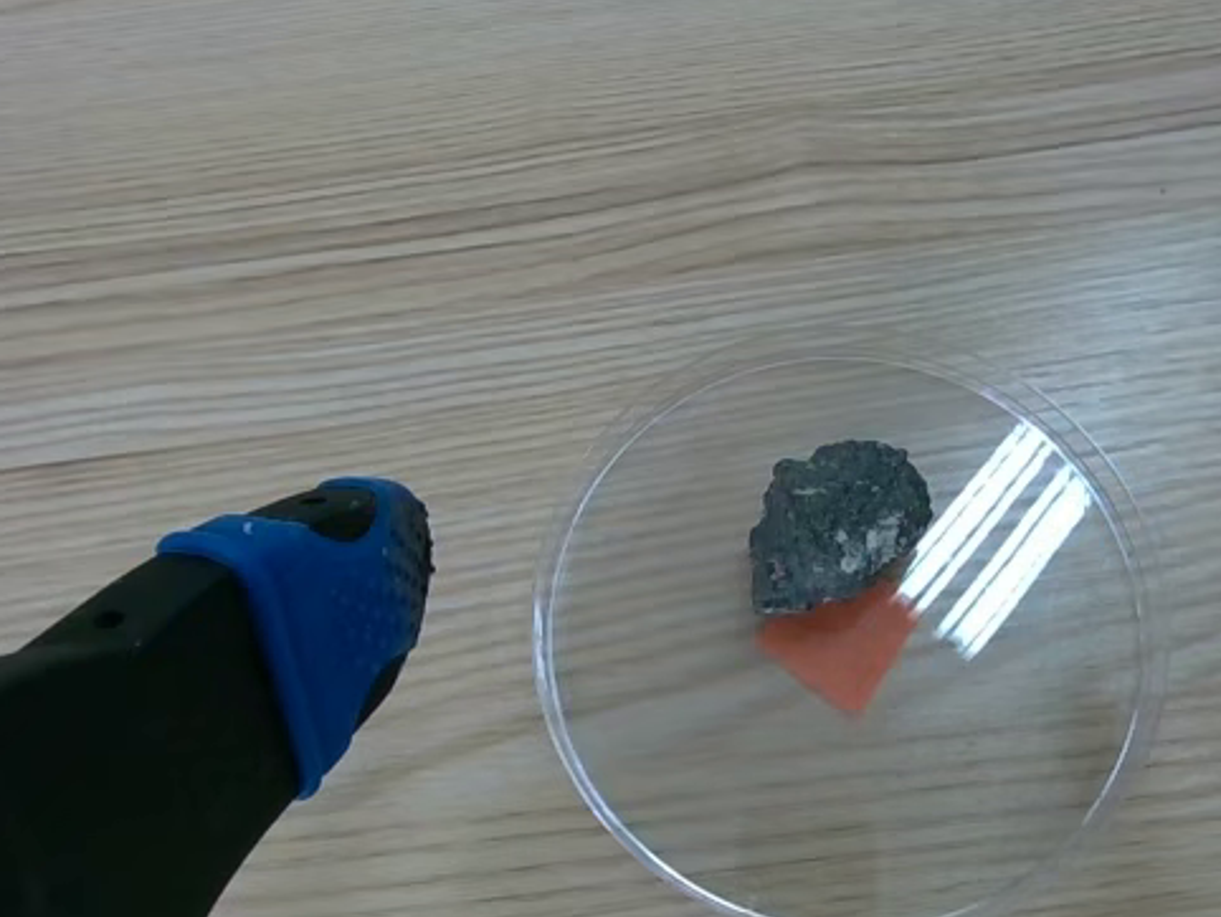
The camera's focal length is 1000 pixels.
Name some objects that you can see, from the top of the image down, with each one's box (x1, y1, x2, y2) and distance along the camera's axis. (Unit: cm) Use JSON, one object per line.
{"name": "dark grey rock", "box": [750, 441, 932, 616], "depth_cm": 13.4}
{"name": "orange paper piece", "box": [757, 580, 917, 717], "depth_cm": 15.0}

